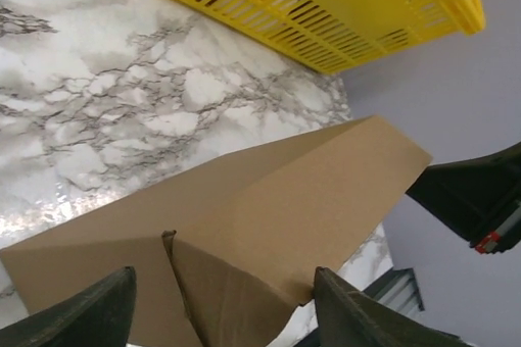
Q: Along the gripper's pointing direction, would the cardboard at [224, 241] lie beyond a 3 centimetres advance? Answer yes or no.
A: no
